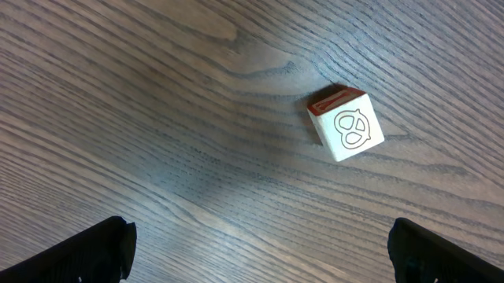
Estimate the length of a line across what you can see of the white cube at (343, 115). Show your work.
True size ≈ 3.7 cm
Edge pixels: (334, 94), (359, 151)
Size in pixels = √((359 - 334)² + (151 - 94)²) = 62 px
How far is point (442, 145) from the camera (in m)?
0.17
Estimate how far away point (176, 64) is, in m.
0.16
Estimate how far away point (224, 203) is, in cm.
19.0
